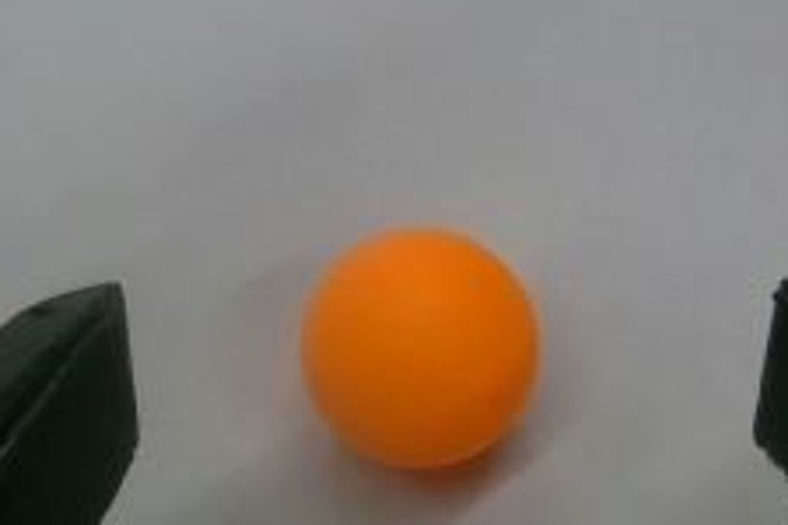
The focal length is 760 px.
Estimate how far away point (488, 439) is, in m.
0.123
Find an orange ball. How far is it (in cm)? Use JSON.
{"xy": [422, 344], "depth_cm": 11.5}
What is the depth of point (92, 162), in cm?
17.2
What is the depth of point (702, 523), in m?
0.137
